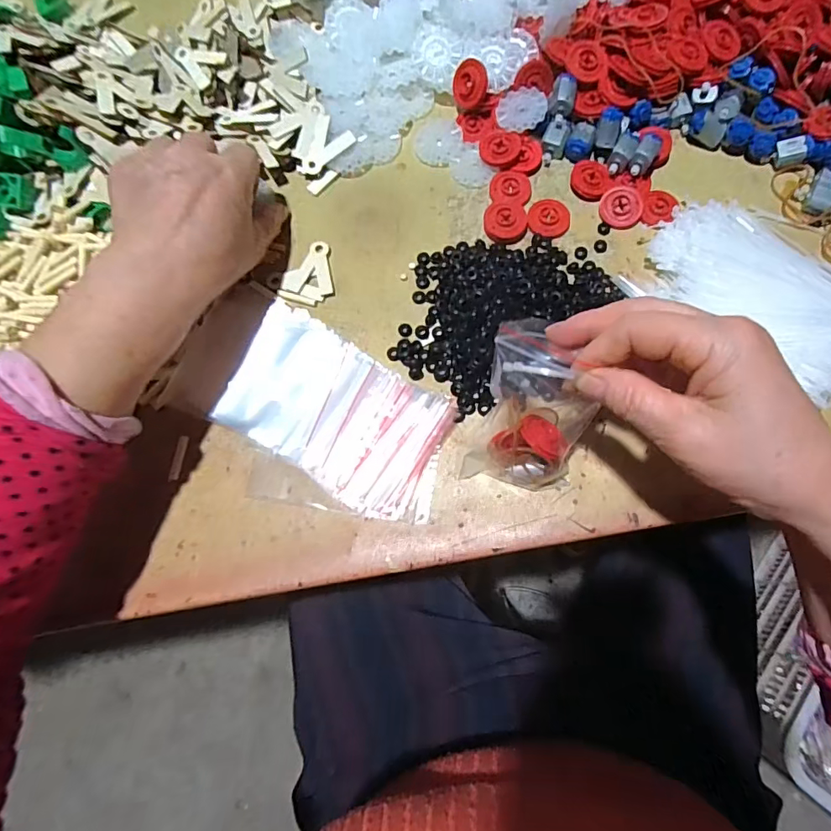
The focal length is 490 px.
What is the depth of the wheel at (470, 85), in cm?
38.5
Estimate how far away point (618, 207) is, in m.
0.372
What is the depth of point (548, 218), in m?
0.373
